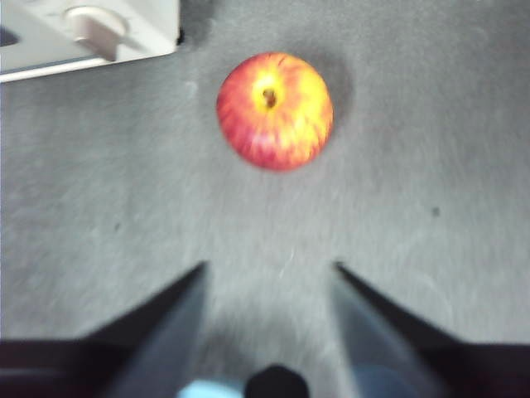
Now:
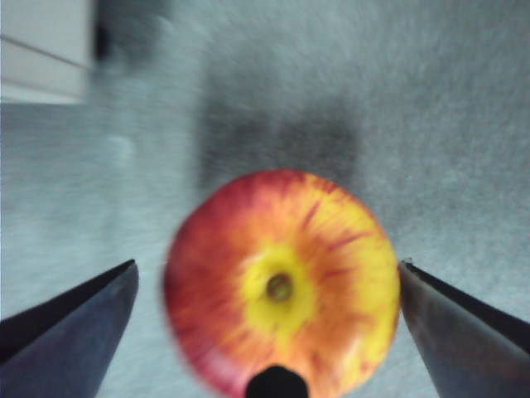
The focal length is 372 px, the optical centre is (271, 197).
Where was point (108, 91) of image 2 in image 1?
[184, 60]
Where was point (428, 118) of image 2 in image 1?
[354, 44]
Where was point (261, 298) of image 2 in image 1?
[259, 103]
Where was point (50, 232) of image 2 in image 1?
[152, 140]
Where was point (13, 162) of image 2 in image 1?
[133, 105]
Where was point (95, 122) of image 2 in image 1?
[177, 76]
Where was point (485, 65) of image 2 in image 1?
[380, 13]
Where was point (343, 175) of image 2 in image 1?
hidden
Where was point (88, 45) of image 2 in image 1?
[178, 25]
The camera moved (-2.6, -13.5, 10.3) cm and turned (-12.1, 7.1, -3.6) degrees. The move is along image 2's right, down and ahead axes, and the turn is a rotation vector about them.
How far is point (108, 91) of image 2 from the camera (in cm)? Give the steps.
Same point in image 1: (184, 60)
Lens distortion: small
With the camera's turn undone = (184, 60) rotated by (12.1, -7.1, 3.6) degrees = (133, -54)
Disparity in y = -54 − 91 = -145 px
Pixels from centre = -54 − 197 = -251 px
Depth = (focal length × move down − pixels from centre × move ahead) ÷ disparity = (372 × (-13.5) − (-251) × 10.3) ÷ (-145) = (-5022 − (-2585.3)) ÷ (-145) = -2436.7 ÷ (-145) = 16.8 cm
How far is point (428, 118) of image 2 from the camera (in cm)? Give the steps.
Same point in image 1: (354, 44)
Lens distortion: small
With the camera's turn undone = (354, 44) rotated by (12.1, -7.1, 3.6) degrees = (326, -48)
Disparity in y = -48 − 118 = -166 px
Pixels from centre = -48 − 197 = -245 px
Depth = (focal length × move down − pixels from centre × move ahead) ÷ disparity = (372 × (-13.5) − (-245) × 10.3) ÷ (-166) = (-5022 − (-2523.5)) ÷ (-166) = -2498.5 ÷ (-166) = 15.1 cm
